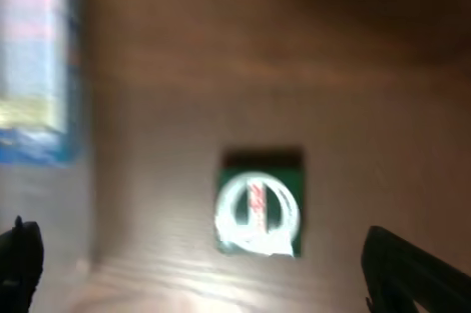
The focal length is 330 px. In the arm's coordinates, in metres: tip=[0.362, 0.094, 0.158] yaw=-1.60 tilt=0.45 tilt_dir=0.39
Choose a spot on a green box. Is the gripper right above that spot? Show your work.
Green box: at (258, 202)
Going straight down, the gripper lands at: (240, 175)
Offset right in the image ≈ 0.013 m
Offset up in the image ≈ -0.019 m
Image right, in the arm's axes = (cos(yaw), sin(yaw)) = (cos(-1.60), sin(-1.60)) = (-0.029, -1.000)
Image up, in the arm's axes = (-sin(yaw), cos(yaw)) = (1.000, -0.029)
Move = offset right · image right + offset up · image up = 0.013 · (-0.029, -1.000) + (-0.019) · (1.000, -0.029) = (-0.019, -0.012) m
New position = tip + move = (0.362, 0.094) + (-0.019, -0.012) = (0.343, 0.082) m
Distance to move = √((-0.019)² + (-0.012)²) = 0.022 m
Lined up (within 0.02 m)? 0.022 ≥ 0.02, so no
